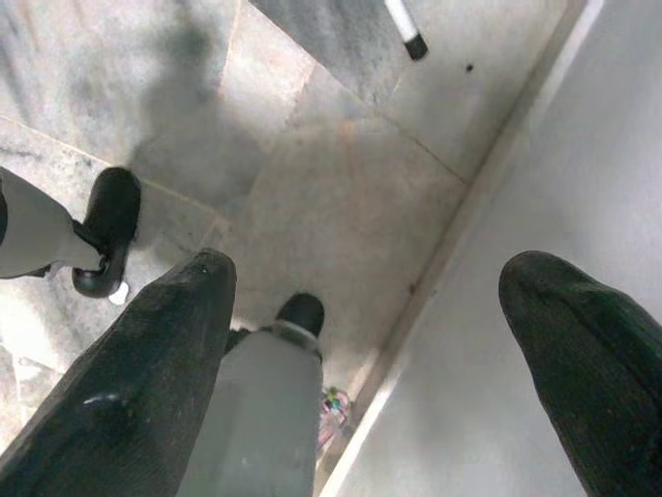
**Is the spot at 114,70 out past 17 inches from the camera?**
yep

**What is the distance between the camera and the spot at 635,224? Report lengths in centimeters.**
about 29.3 centimeters

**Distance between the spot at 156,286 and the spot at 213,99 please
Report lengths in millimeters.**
about 611 millimeters

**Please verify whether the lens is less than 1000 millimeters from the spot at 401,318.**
yep

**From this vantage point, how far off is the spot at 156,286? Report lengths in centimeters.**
about 7.7 centimeters

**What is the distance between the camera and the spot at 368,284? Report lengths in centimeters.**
about 64.7 centimeters

